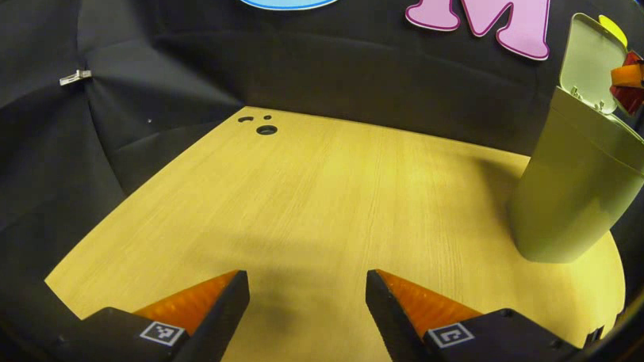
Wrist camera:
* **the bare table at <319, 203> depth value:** 44 centimeters
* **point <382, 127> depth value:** 69 centimeters
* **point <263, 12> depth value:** 45 centimeters
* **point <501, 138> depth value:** 58 centimeters
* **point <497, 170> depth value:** 56 centimeters
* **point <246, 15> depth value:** 46 centimeters
